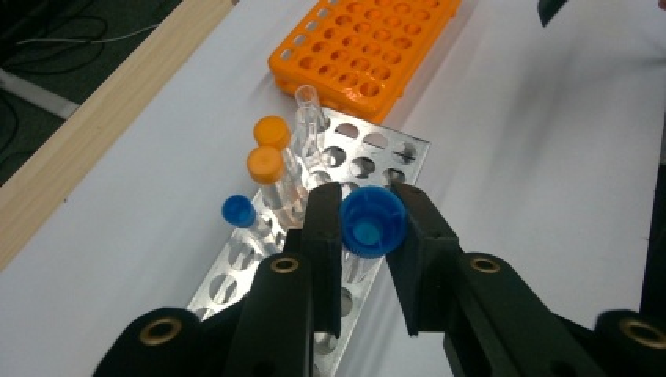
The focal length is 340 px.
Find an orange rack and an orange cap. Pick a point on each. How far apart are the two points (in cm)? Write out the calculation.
Orange rack: pixel (352, 51), depth ≈ 33.2 cm
Orange cap: pixel (264, 159), depth ≈ 19.5 cm
Offset across the image ≈ 13.1 cm
Depth offset = 33.2 − 19.5 = 13.7 cm
Distance = √(offset across the image² + depth offset²) = √(13.1² + 13.7²) = 19.0 cm
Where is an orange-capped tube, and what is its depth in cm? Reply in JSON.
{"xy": [285, 201], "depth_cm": 23.2}
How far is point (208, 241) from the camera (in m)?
0.310
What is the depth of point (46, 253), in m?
0.311
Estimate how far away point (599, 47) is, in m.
0.380
